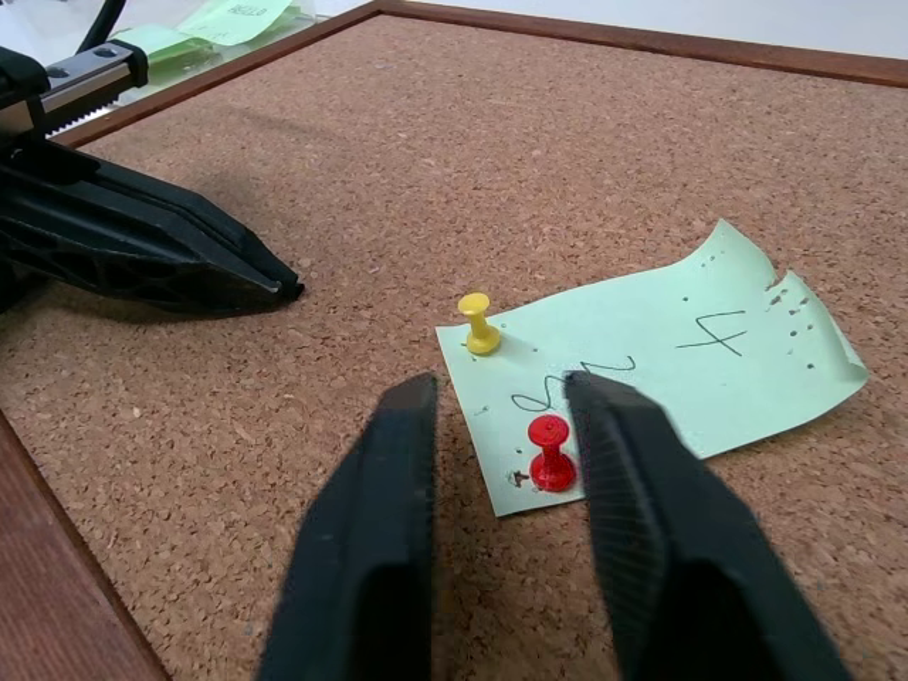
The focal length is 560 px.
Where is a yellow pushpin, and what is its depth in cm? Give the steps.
Pixel: (481, 321)
Opposite edges: (472, 292), (486, 355)
Apparent size = sqrt((486 - 472)^2 + (355 - 292)^2) = 65 px
Actual size: about 1.4 cm
Depth = focal length * actual size / apparent size = 560 * 1.4 / 65 = 12.1 cm
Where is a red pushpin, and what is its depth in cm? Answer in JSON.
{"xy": [552, 451], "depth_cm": 9.3}
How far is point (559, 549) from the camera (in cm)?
9.0
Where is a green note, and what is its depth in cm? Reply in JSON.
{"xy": [667, 372], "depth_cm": 11.2}
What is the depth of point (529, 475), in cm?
9.9
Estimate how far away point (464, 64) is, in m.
0.246
